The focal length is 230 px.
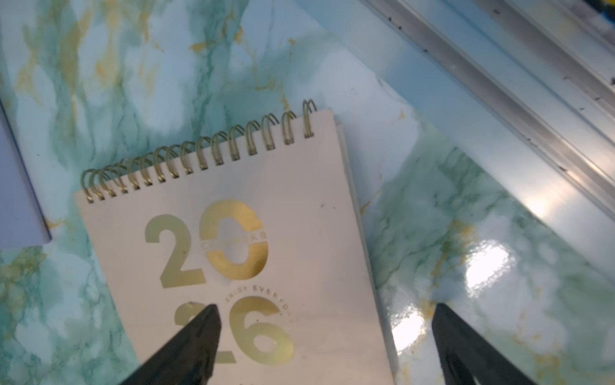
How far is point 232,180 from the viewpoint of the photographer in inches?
3.75

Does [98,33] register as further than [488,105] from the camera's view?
Yes

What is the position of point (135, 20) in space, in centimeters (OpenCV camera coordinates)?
(-7.9, -7.4, 10.8)

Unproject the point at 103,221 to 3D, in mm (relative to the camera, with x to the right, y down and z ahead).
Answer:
(-103, 13, 122)

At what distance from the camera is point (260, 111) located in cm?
10.0

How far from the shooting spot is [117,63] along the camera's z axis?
0.380 feet

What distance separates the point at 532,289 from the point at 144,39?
0.630ft

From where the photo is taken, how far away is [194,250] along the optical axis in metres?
0.109

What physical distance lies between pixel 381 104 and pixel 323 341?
9.9 cm

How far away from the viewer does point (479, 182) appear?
0.264ft

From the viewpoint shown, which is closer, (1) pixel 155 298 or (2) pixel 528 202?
(2) pixel 528 202

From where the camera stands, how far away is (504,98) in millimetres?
75

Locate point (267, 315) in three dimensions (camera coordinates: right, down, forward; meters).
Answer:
(-0.018, 0.053, 0.107)

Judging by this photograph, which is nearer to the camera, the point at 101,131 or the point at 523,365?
the point at 523,365

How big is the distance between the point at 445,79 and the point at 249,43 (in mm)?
78

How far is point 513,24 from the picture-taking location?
0.072 meters

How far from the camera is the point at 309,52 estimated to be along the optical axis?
3.51 inches

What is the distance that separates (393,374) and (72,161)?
0.664ft

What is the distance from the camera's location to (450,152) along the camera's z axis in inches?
3.21

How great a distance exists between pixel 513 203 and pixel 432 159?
0.032m

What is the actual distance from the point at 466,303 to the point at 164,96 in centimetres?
16.0
